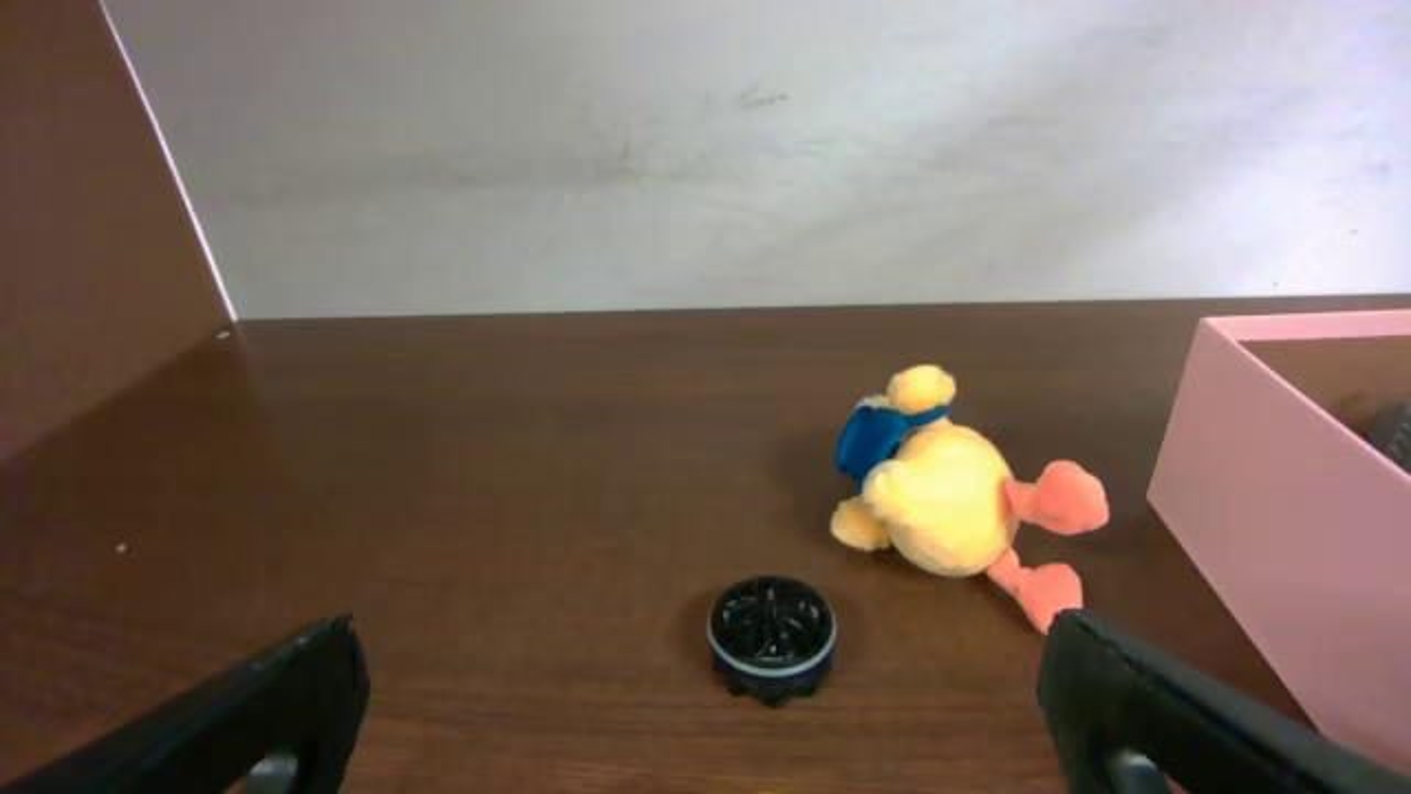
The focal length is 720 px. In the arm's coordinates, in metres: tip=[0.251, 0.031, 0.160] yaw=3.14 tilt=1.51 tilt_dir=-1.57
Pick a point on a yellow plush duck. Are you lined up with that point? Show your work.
Yellow plush duck: at (942, 503)
Spot straight below the gripper: below the picture
Gap right in the picture ≈ 0.093 m
Gap up in the picture ≈ 0.177 m
Picture right, in the arm's axes = (cos(yaw), sin(yaw)) = (cos(3.14), sin(3.14)) = (-1.000, 0.002)
Picture up, in the arm's axes = (-sin(yaw), cos(yaw)) = (-0.002, -1.000)
Move = gap right * picture right + gap up * picture up = 0.093 * (-1.000, 0.002) + 0.177 * (-0.002, -1.000) = (-0.093, -0.177) m
Goal = tip + move = (0.251, 0.031) + (-0.093, -0.177) = (0.158, -0.146) m
Length of the move = sqrt((-0.093)^2 + (-0.177)^2) = 0.200 m
Lined up (within 0.02 m)? 0.200 >= 0.02, so no
